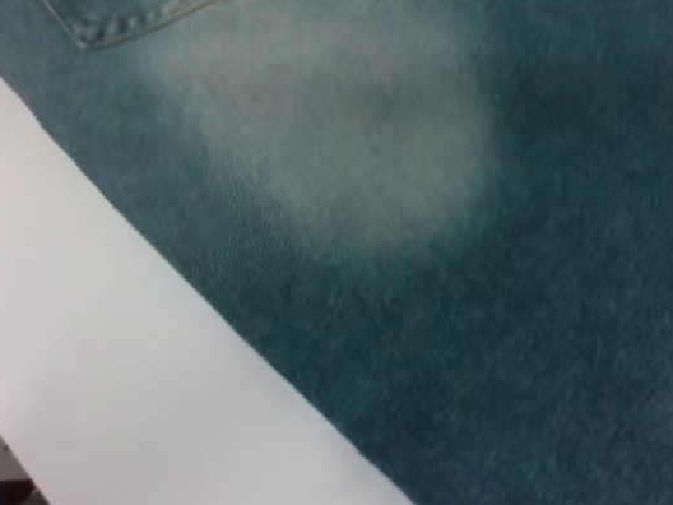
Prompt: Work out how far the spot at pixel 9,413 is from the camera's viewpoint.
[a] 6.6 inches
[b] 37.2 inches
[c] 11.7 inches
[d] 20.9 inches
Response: c

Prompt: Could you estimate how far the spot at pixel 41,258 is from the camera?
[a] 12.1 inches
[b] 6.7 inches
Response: a

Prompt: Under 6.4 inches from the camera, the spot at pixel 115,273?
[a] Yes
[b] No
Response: b

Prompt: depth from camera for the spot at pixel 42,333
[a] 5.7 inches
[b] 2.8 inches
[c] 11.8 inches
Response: c

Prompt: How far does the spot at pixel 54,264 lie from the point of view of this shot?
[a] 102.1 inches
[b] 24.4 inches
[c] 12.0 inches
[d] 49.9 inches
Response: c

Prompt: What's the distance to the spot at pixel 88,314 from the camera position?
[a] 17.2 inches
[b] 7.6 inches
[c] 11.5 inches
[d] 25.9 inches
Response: c

